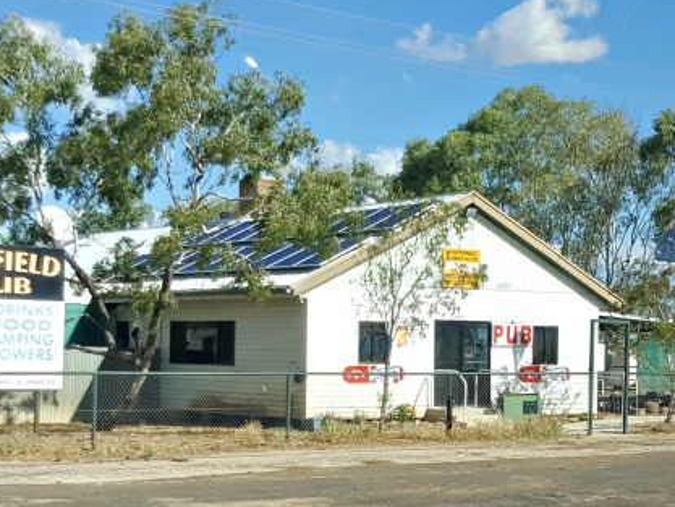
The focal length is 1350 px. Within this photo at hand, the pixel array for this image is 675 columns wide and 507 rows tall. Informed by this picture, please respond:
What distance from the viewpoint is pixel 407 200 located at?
32.3 meters

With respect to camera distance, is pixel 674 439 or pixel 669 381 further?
pixel 669 381

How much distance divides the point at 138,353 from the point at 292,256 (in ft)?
16.0

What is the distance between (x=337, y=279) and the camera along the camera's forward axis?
29.5 m

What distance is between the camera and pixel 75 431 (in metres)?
25.4

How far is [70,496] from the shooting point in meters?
15.7

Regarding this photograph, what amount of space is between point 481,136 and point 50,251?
32.6 meters

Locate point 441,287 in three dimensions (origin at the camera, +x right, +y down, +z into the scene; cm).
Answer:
(218, 71, 2860)

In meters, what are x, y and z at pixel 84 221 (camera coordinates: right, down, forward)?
(-5.12, -0.66, 27.35)

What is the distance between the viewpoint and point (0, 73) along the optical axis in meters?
26.2

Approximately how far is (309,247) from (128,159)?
4248 mm

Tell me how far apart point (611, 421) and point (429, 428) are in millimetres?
6970

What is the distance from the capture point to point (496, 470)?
1948cm

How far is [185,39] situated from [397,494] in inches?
502

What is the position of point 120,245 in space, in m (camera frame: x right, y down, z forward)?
(-4.63, -0.17, 28.80)

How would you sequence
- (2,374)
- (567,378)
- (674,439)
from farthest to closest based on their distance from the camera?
(567,378), (674,439), (2,374)

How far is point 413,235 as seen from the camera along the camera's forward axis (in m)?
27.6

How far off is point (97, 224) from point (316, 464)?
9076mm

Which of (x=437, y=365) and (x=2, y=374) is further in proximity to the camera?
(x=437, y=365)

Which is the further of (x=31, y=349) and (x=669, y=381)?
(x=669, y=381)

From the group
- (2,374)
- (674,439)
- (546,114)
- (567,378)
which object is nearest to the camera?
(2,374)

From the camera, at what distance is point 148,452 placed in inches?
845

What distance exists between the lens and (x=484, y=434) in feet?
85.3
